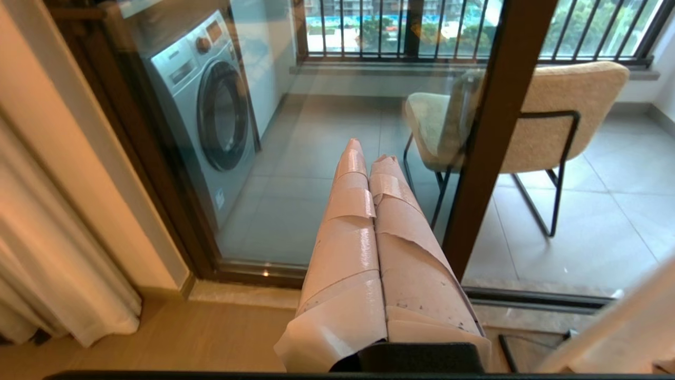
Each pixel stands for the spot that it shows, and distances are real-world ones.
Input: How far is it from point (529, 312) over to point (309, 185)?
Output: 90.5 cm
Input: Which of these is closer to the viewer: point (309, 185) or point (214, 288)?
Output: point (309, 185)
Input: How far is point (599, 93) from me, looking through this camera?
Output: 102.4 cm
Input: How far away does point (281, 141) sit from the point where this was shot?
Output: 91.4 cm
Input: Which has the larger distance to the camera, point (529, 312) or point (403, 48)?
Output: point (529, 312)
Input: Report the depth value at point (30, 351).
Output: 123.2 cm
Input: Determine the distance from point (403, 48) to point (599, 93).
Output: 74.1 cm
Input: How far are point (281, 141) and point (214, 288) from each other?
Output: 73.3 cm
